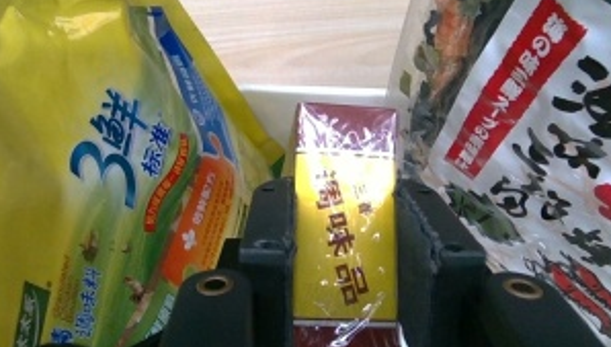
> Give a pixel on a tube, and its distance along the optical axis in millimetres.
not in frame
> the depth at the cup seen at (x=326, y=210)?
not visible
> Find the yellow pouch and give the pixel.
(x=56, y=171)
